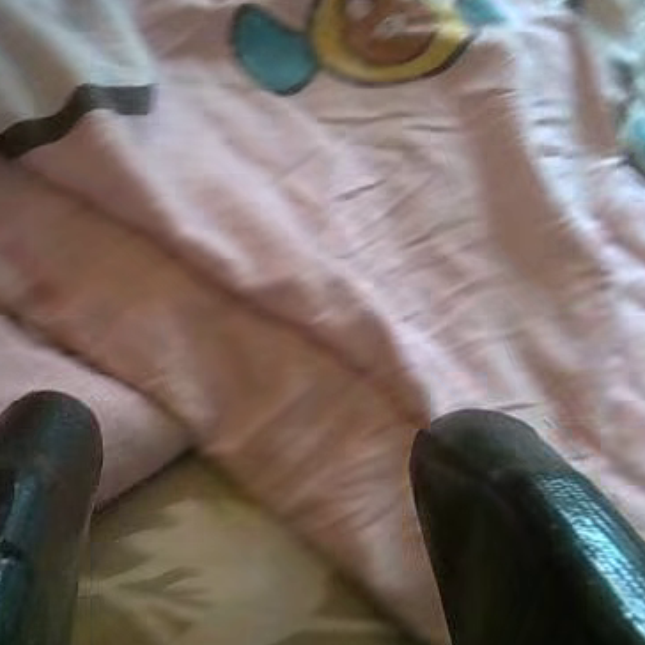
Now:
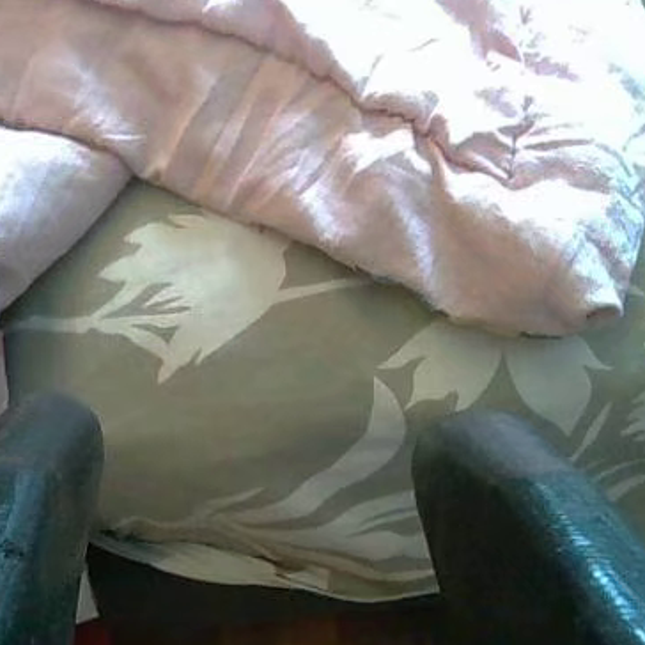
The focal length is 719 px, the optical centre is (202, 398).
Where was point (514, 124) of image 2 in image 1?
hidden
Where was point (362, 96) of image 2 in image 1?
hidden
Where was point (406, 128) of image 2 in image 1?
hidden
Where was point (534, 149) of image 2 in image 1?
hidden
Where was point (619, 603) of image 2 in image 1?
on the gripper
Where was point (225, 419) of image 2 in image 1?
out of view
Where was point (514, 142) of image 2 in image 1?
hidden
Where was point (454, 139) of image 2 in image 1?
hidden
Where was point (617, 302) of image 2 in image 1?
out of view
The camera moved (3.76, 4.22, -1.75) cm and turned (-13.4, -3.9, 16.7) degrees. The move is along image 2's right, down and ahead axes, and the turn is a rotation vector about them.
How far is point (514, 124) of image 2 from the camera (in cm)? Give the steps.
In image 1: hidden, so can't triangulate
Depth by eye ≈ 24.5 cm
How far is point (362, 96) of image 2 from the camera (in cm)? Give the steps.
In image 1: hidden, so can't triangulate
Depth by eye ≈ 25.2 cm
